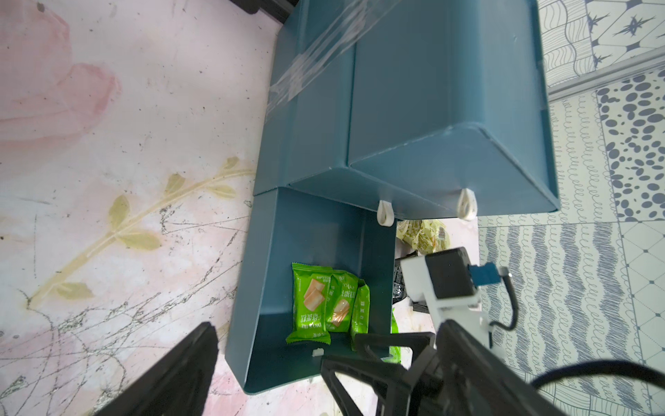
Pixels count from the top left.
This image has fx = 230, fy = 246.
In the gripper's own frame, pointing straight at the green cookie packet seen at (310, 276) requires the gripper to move down.
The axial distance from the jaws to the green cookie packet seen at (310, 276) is 15 cm.
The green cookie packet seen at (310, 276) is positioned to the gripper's left.
